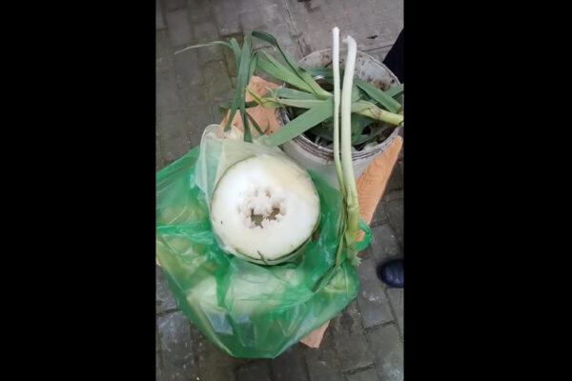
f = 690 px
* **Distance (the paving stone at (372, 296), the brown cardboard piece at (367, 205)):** 0.3m
